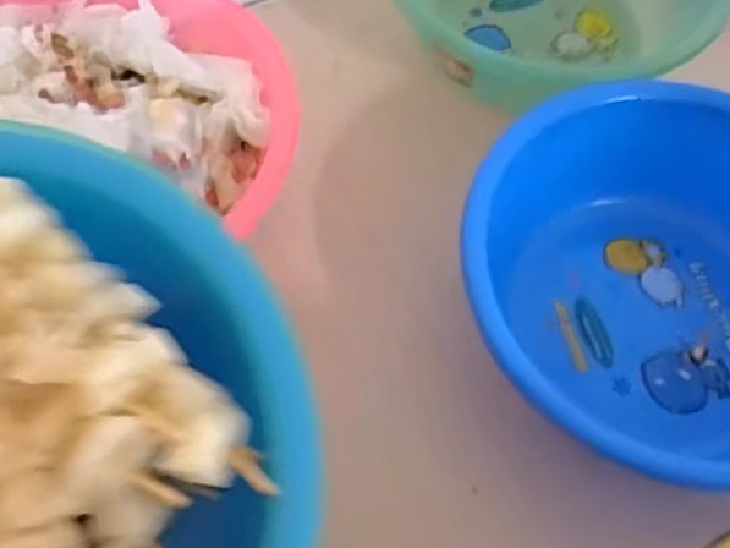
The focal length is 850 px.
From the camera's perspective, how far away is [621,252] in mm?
499

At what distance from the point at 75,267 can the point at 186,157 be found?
18.9 cm

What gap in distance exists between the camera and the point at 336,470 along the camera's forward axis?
1.437 ft

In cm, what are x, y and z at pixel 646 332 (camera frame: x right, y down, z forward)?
(15.9, 3.2, 47.5)

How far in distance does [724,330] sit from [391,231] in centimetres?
19.8

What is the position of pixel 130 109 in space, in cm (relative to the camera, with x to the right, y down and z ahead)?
(-11.9, -8.4, 43.3)

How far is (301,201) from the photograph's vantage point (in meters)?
0.519

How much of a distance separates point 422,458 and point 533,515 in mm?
62

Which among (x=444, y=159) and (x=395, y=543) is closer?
(x=395, y=543)

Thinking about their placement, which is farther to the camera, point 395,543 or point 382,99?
point 382,99

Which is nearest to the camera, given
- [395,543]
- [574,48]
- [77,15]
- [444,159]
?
[395,543]

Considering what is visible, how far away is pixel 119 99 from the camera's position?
0.440 metres

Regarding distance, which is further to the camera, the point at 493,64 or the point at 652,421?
the point at 493,64

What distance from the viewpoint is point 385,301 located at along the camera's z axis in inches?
18.97

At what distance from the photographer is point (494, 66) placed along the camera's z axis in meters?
0.511

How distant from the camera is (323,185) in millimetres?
524

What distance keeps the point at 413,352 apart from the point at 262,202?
117 millimetres

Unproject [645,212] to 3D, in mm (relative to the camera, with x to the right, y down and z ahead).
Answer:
(167, -37, 498)

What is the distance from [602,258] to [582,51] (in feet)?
0.553

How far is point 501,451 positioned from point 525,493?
2.3 centimetres

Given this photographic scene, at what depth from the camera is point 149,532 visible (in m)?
0.274

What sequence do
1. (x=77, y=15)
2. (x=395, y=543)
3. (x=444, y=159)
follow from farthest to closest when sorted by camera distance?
1. (x=444, y=159)
2. (x=77, y=15)
3. (x=395, y=543)

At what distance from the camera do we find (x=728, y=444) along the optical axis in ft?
1.462
